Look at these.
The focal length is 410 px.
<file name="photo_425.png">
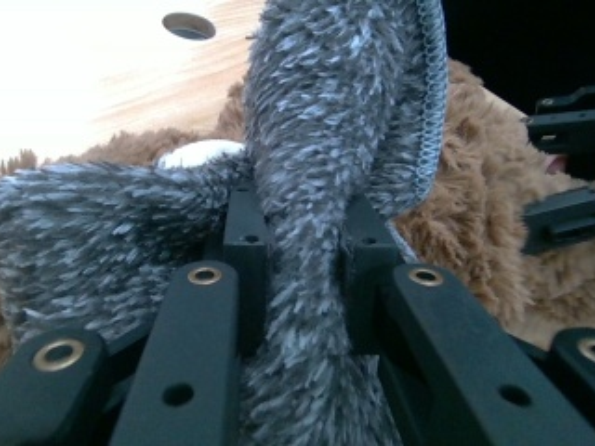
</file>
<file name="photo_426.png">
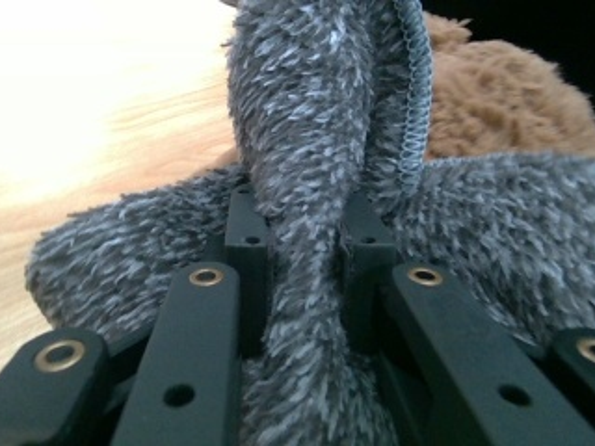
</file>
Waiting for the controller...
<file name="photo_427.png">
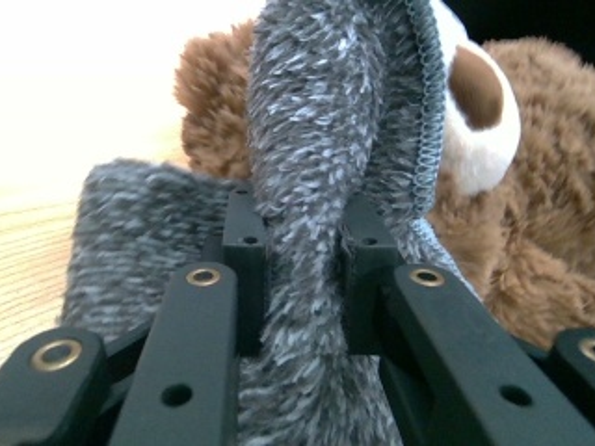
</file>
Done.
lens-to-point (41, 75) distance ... 9.4 inches
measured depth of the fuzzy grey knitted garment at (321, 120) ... 4.1 inches
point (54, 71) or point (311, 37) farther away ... point (54, 71)
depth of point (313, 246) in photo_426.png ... 3.5 inches
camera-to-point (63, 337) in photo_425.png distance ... 2.4 inches
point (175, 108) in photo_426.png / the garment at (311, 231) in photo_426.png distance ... 9.0 inches
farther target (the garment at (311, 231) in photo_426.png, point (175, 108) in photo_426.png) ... point (175, 108) in photo_426.png
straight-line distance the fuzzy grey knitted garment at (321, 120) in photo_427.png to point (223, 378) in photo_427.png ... 2.7 inches
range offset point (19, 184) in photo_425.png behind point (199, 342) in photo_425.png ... 1.1 inches
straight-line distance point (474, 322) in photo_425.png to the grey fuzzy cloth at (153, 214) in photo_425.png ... 2.8 inches
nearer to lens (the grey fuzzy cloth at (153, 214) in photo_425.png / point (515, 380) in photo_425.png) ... point (515, 380) in photo_425.png
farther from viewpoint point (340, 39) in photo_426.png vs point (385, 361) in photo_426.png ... point (340, 39) in photo_426.png
